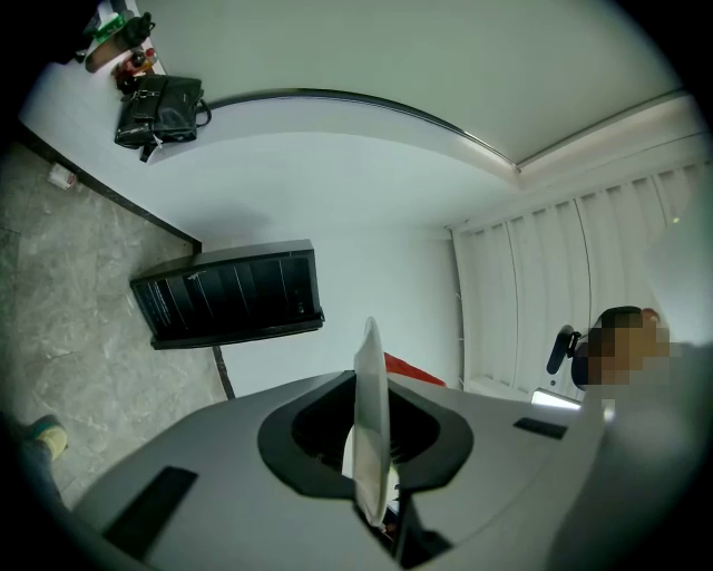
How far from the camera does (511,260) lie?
1.333 m

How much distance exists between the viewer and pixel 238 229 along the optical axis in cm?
108.9

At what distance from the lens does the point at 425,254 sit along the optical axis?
1805mm

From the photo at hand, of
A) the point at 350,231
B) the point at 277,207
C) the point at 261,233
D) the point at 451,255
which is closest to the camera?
the point at 277,207

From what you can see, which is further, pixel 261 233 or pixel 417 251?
pixel 417 251

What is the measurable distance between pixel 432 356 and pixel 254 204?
217.2cm

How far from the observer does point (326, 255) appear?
1.513 metres

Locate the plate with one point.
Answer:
(369, 367)

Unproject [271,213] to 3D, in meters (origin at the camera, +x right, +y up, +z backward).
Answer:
(-0.591, 0.486, -0.999)

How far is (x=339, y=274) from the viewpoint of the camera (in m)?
1.547

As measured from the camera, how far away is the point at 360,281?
1599 mm

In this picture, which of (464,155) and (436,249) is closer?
(464,155)

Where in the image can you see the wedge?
[417,371]

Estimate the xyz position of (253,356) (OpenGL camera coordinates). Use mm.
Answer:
(-970, -642, -1323)

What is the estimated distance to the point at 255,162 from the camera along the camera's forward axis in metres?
0.532

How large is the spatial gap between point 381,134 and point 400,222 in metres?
1.085

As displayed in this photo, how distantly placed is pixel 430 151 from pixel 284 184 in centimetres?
72.5

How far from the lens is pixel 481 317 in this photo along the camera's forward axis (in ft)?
5.698

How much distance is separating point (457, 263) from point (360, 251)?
1.189 m
